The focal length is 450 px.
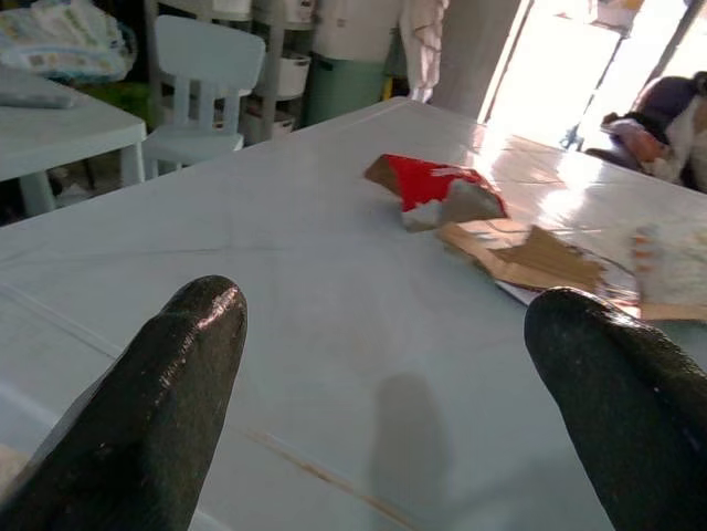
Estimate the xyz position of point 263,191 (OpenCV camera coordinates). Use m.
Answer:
(-0.072, -0.056, 0.347)

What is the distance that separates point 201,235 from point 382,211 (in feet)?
0.490

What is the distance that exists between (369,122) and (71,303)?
477mm

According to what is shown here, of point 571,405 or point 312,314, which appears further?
point 312,314

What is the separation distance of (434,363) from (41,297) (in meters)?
0.186

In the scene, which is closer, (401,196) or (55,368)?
(55,368)

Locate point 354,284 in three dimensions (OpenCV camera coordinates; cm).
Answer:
(-0.2, 1.2, 27.0)

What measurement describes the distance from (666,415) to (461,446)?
0.135 metres

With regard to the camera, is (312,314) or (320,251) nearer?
(312,314)

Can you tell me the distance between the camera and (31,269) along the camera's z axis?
21.5cm

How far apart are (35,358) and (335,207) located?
22.4 cm

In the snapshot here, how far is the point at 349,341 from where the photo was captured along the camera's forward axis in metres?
0.227

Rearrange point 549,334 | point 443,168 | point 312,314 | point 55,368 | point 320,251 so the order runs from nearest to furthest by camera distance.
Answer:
point 549,334
point 55,368
point 312,314
point 320,251
point 443,168

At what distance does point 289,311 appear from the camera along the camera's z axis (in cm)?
23.5

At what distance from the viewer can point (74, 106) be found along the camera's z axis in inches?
40.91

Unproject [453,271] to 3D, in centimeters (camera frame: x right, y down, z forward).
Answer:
(6.6, 0.5, 30.9)

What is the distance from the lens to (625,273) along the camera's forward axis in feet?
1.145

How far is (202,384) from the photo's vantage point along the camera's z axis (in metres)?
0.075

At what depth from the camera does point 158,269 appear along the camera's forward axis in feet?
0.785

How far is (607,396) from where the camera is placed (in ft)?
0.245

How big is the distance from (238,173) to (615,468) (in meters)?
0.340

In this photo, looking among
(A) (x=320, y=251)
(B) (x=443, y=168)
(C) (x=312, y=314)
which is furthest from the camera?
(B) (x=443, y=168)

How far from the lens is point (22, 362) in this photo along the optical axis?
172mm
